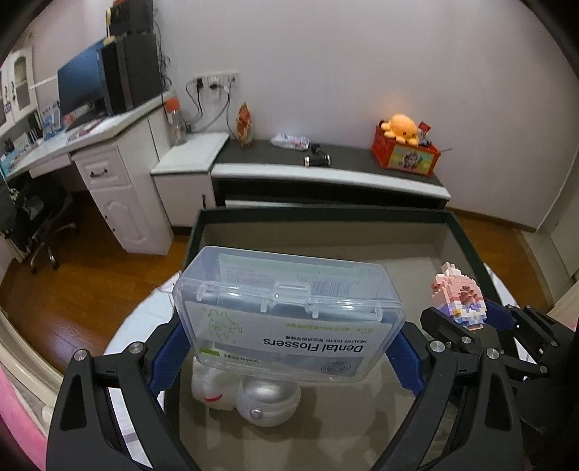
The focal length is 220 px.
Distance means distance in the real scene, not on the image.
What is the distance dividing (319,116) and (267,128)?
282mm

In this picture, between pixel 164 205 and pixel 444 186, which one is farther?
pixel 444 186

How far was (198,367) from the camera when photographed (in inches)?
4.32

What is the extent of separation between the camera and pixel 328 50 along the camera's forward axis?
75.4 centimetres

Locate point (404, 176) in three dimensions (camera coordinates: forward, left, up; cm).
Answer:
(96.4, -59.8, 30.9)

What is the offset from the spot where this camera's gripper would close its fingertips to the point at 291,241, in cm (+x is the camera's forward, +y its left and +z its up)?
(9.0, -0.8, 3.2)

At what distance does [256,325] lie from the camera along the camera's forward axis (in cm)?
7.3

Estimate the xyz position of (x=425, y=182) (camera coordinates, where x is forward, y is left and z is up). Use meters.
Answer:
(0.952, -0.727, 0.289)

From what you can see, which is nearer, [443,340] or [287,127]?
[443,340]

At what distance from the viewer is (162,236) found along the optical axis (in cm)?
104.6

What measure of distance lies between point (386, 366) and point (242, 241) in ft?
0.579

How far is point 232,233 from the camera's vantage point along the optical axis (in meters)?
0.208

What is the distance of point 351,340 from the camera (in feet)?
0.244

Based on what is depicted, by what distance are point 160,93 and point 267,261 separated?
3.962 feet

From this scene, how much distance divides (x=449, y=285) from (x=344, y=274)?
104 mm

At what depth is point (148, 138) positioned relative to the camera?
794mm

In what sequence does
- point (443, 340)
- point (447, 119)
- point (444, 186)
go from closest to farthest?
point (443, 340)
point (447, 119)
point (444, 186)

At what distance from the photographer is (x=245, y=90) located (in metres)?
0.924

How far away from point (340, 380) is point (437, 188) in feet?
3.866

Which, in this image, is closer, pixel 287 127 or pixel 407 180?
pixel 407 180

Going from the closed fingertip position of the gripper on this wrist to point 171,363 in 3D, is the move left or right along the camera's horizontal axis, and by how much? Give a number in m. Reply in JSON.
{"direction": "left", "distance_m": 0.045}

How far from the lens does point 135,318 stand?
0.570 ft

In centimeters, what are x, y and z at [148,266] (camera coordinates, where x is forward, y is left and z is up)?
(103.3, 73.0, -14.6)

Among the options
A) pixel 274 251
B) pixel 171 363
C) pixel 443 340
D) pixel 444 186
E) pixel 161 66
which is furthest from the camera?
pixel 444 186

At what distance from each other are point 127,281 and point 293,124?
3.976ft

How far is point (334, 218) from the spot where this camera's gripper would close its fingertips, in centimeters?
10.6

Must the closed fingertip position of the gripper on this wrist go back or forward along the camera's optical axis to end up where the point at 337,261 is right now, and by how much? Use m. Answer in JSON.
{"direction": "back", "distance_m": 0.038}
